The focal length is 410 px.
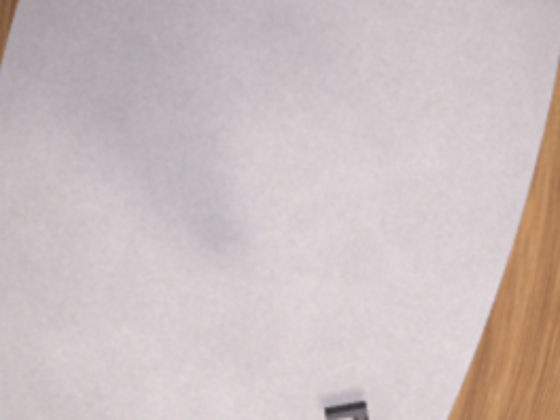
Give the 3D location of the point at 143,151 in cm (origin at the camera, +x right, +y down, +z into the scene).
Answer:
(-4.7, -2.1, 13.6)

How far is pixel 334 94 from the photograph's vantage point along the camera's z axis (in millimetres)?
130

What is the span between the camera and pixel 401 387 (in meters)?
0.140

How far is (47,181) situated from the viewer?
140 millimetres

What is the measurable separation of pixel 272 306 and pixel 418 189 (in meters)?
0.063

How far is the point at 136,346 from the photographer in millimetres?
145

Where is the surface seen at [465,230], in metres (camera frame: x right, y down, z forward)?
(0.063, 0.005, 0.132)

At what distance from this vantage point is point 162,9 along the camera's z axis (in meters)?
0.130

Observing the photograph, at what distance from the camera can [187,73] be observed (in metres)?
0.132

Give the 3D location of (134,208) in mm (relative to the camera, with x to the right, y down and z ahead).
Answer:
(-50, -2, 139)

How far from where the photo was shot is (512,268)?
0.133 meters

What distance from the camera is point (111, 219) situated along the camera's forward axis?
0.140 metres

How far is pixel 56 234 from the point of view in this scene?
0.142m
